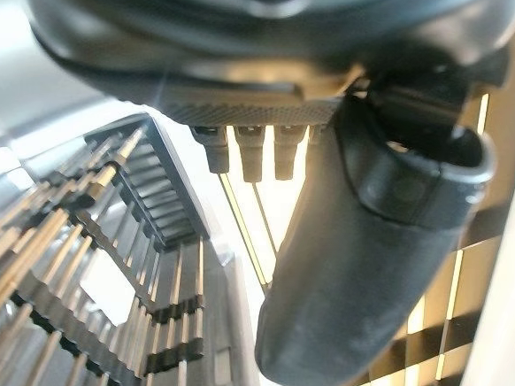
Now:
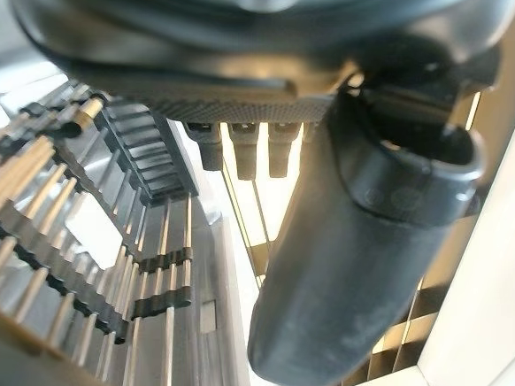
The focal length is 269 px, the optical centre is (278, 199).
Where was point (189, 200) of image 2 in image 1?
[201, 244]
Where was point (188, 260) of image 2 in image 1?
[199, 309]
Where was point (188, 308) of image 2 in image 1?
[201, 359]
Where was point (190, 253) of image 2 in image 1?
[202, 301]
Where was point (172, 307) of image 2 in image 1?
[184, 361]
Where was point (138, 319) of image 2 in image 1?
[150, 375]
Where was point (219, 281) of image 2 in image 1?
[232, 327]
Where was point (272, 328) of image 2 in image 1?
on the gripper
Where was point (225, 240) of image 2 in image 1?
[238, 281]
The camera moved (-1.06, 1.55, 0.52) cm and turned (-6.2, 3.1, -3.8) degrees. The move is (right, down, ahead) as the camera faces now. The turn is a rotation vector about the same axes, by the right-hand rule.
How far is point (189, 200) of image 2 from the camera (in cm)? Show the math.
Match in image 1: (201, 244)
Lens distortion: small
Corrected for the turn = (201, 244) rotated by (6.2, -3.1, 3.8) degrees = (184, 209)
Disparity in y = 209 − 200 = 9 px, too small to triangulate
Depth by eye ≈ 44.6 cm
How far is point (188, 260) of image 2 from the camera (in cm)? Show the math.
Match in image 1: (199, 309)
Lens distortion: small
Corrected for the turn = (199, 309) rotated by (6.2, -3.1, 3.8) degrees = (180, 272)
Disparity in y = 272 − 260 = 12 px
Pixels from centre = 272 − 199 = 73 px
Depth = (focal length × move down − pixels from centre × move ahead) ÷ disparity = (269 × 1.55 − 73 × 0.52) ÷ 12 = (416.95 − 37.96) ÷ 12 = 378.99 ÷ 12 = 31.6 cm
